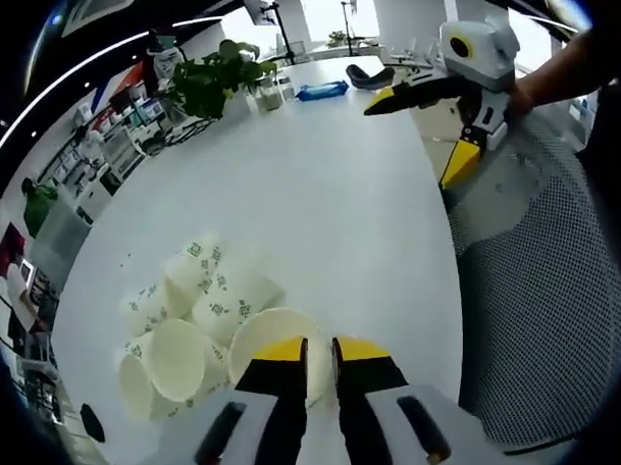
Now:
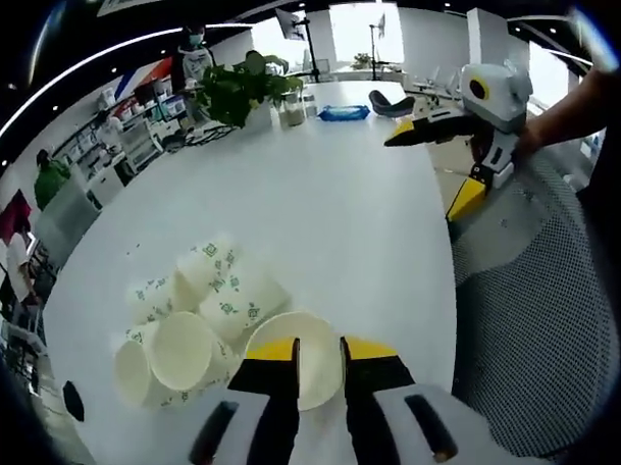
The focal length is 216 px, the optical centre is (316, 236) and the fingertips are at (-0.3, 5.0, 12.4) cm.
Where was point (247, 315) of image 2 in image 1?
[238, 314]
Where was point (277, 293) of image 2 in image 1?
[268, 287]
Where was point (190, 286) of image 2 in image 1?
[180, 290]
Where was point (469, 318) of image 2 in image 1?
[473, 292]
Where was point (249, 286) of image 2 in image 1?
[236, 283]
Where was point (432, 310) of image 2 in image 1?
[434, 287]
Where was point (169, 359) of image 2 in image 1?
[165, 369]
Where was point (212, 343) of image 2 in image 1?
[205, 349]
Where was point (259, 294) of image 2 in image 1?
[248, 290]
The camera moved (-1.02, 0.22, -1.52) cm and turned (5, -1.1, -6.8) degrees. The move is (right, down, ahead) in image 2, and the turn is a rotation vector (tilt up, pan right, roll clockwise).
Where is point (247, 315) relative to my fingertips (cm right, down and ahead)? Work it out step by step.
In image 1: (238, 314)
Lens distortion: too large to triangulate
Depth ≈ 19.8 cm
Right of the camera ≈ -7.0 cm
Down from the camera ≈ 7.9 cm
From the fingertips = (right, down, depth) - fingertips = (-7.0, 7.9, 19.8) - (-0.3, 5.0, 12.4) = (-6.7, 2.9, 7.4) cm
Between the fingers? no
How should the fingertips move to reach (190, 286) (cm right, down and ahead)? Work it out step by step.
In image 1: (180, 290)
Lens distortion: too large to triangulate
Depth ≈ 21.3 cm
Right of the camera ≈ -14.6 cm
Down from the camera ≈ 5.7 cm
From the fingertips = (right, down, depth) - fingertips = (-14.6, 5.7, 21.3) - (-0.3, 5.0, 12.4) = (-14.3, 0.7, 8.9) cm
Between the fingers? no
